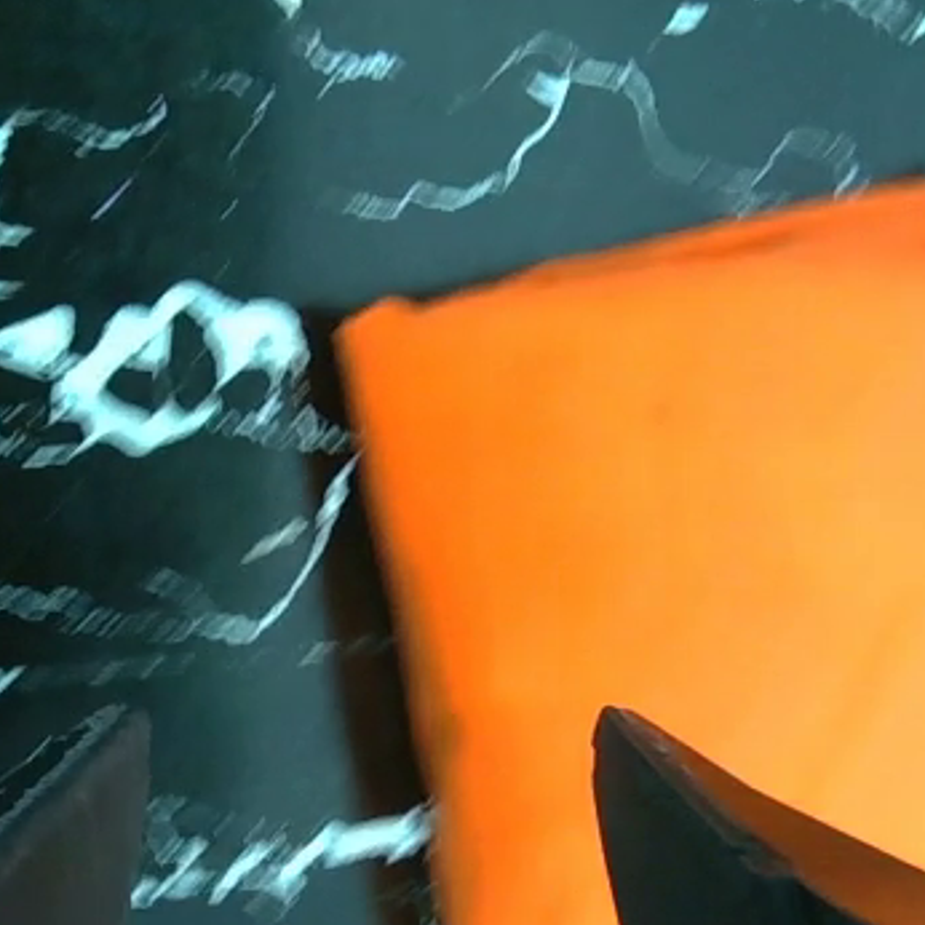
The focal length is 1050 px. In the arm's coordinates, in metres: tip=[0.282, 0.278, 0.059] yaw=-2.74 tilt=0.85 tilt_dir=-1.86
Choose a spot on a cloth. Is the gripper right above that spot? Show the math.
Cloth: pixel (744, 479)
Going straight down, the gripper lands at: (206, 651)
Offset right in the picture ≈ 0.105 m
Offset up in the picture ≈ 0.025 m
Picture right, in the arm's axes = (cos(yaw), sin(yaw)) = (cos(-2.74), sin(-2.74)) = (-0.920, -0.391)
Picture up, in the arm's axes = (-sin(yaw), cos(yaw)) = (0.391, -0.920)
Move = offset right · picture right + offset up · picture up = 0.105 · (-0.920, -0.391) + 0.025 · (0.391, -0.920) = (-0.087, -0.064) m
Target = tip + move = (0.282, 0.278) + (-0.087, -0.064) = (0.195, 0.214) m
Length of the move = √((-0.087)² + (-0.064)²) = 0.108 m
Lined up (within 0.02 m)? 0.108 ≥ 0.02, so no
